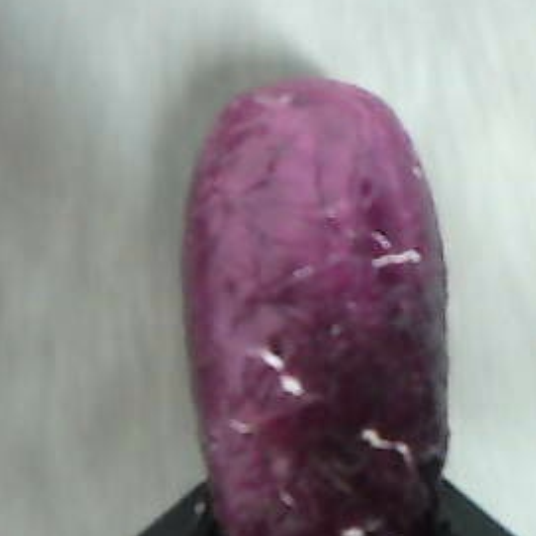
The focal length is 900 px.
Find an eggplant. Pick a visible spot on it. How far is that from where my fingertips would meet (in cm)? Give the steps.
Where the fingertips would meet: at (323, 507), depth ≈ 13.3 cm
Eggplant: at (313, 347), depth ≈ 10.4 cm
Ahead = object depth - fingertip depth = 10.4 - 13.3 = -2.9 cm
Right of the fingertips ≈ -0.1 cm
Down from the fingertips ≈ -2.4 cm
Distance = √(ahead² + right² + down²) = √((-2.9)² + (-0.1)² + (-2.4)²) = 3.8 cm
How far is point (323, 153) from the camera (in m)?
0.108
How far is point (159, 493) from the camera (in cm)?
15.5
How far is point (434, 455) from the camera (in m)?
0.113
